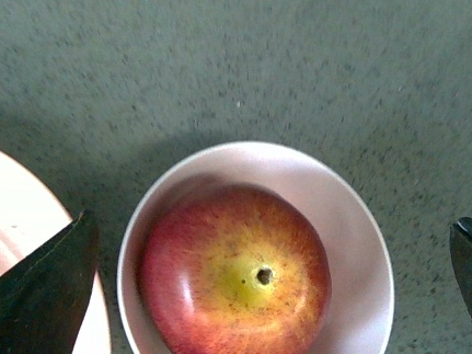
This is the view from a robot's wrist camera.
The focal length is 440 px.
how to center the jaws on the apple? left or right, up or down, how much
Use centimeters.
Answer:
0.7 cm left and 4.9 cm down
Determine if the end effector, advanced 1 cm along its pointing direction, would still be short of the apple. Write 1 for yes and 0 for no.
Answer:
1
